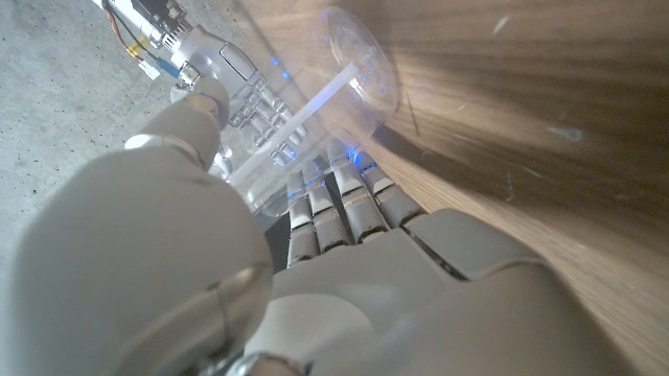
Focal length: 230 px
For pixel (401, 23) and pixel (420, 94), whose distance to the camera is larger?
Pixel (420, 94)
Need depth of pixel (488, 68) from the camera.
Approximately 8.0 cm
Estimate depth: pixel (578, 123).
Approximately 6.8 cm
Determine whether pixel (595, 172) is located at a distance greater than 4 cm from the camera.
Yes
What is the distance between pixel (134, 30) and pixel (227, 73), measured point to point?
Approximately 10.5 cm
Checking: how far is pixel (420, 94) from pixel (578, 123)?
Approximately 6.6 cm
